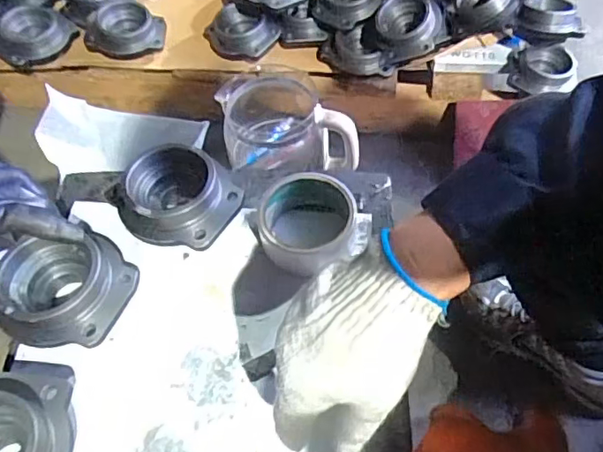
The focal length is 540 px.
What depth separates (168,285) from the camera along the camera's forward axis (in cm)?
52.1

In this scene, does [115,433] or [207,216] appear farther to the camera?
[207,216]

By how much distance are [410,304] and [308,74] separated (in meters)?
0.69

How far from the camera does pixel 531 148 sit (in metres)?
0.29

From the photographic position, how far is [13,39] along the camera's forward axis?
3.043 feet

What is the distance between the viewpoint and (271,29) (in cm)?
89.1

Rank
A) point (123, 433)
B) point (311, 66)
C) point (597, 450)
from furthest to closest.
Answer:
1. point (311, 66)
2. point (597, 450)
3. point (123, 433)

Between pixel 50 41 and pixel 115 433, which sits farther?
pixel 50 41

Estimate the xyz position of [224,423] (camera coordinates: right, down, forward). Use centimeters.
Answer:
(-6.0, 15.8, 44.5)

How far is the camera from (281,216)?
533mm

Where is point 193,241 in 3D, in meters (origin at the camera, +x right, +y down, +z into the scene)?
(-0.097, 0.014, 0.507)

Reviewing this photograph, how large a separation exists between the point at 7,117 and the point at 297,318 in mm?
917

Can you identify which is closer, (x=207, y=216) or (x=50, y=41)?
(x=207, y=216)

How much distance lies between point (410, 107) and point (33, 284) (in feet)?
2.06

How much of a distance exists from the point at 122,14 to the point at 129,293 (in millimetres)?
613

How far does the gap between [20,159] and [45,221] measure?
0.65 metres

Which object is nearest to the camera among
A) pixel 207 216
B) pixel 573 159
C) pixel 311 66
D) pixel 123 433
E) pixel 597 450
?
pixel 573 159

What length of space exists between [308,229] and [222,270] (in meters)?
0.09

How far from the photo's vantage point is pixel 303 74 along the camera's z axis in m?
0.89

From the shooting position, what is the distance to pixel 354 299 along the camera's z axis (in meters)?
0.28

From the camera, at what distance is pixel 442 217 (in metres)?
0.28

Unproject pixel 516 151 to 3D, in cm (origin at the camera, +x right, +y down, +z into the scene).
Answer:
(12.2, -4.2, 29.7)

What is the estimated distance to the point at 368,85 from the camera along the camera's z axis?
34.66 inches
